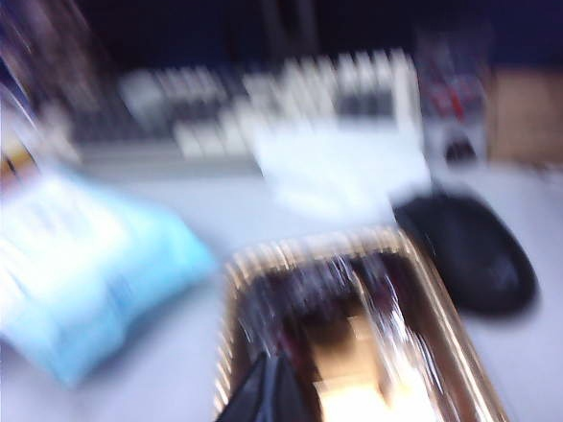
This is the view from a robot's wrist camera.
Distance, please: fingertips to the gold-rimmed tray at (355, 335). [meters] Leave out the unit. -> 0.183
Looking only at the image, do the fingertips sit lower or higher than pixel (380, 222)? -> Lower
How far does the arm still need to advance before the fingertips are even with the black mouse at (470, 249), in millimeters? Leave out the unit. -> 153
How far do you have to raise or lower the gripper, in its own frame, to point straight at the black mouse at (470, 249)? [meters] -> down 0.092
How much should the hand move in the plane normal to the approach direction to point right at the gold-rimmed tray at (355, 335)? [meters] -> right 0.033 / down 0.134
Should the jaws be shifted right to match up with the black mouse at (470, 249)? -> Yes
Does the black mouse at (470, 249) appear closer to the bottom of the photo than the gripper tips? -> No
